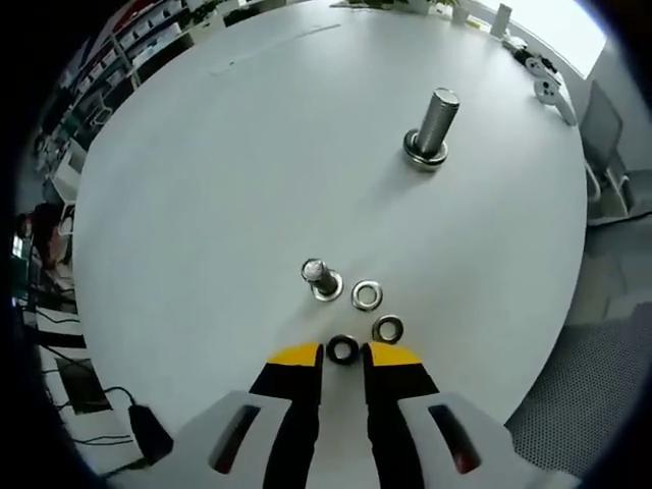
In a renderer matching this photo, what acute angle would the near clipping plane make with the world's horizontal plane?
17°
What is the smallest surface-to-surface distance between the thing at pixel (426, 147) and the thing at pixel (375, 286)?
8.8 cm
